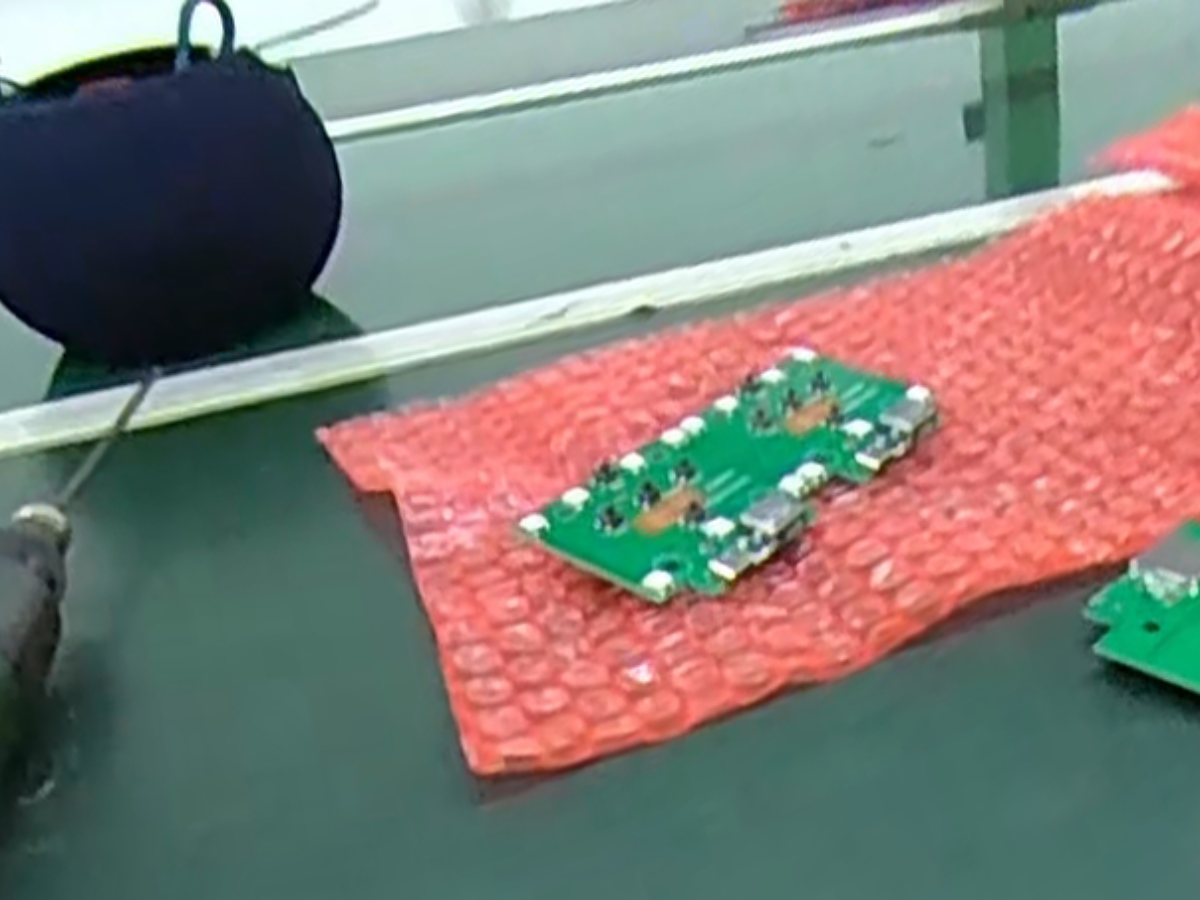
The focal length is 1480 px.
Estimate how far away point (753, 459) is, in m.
0.364
